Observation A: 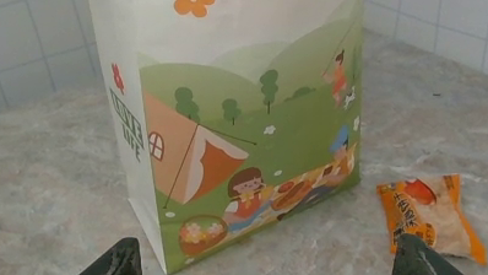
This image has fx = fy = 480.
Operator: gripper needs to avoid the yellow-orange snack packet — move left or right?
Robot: left
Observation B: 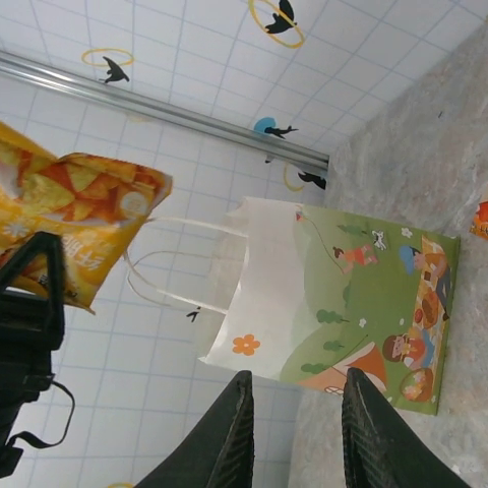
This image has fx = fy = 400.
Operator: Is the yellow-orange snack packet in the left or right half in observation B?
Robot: left
